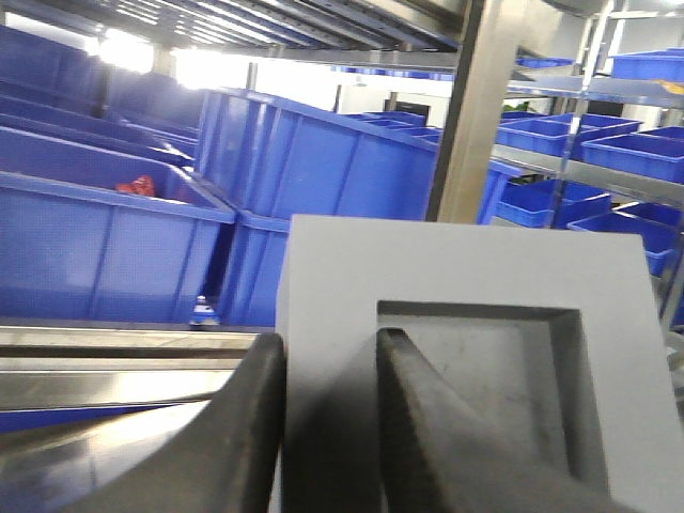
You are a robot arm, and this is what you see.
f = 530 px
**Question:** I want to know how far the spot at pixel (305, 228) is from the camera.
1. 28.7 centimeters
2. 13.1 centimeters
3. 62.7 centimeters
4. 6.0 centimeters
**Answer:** 2.

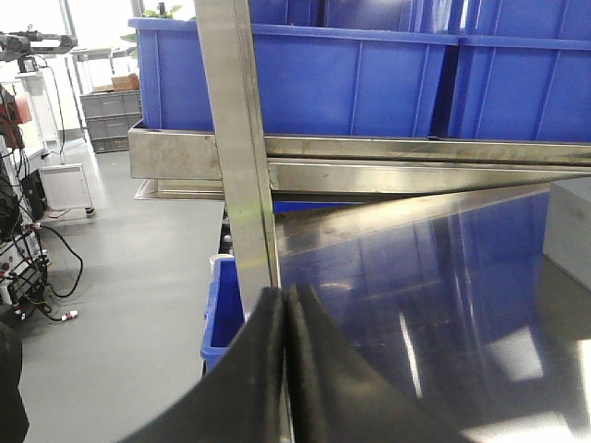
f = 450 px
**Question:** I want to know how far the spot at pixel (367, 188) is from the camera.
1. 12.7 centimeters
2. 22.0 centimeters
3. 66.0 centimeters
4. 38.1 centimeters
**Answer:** 3.

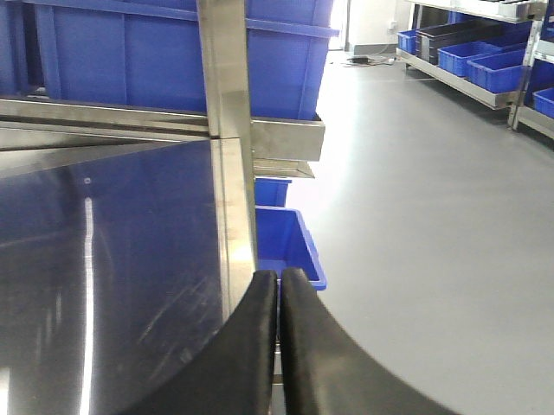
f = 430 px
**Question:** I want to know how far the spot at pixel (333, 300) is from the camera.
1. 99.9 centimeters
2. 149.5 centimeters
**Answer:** 2.

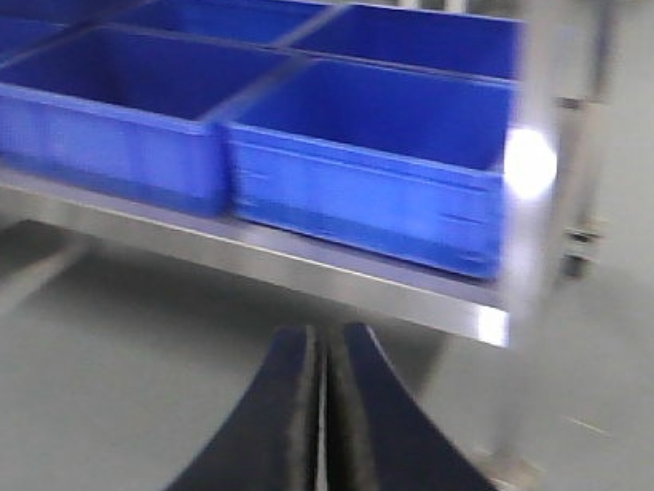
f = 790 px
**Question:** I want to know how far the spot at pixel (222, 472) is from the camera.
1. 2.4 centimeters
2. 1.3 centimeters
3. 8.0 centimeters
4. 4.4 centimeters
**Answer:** 3.

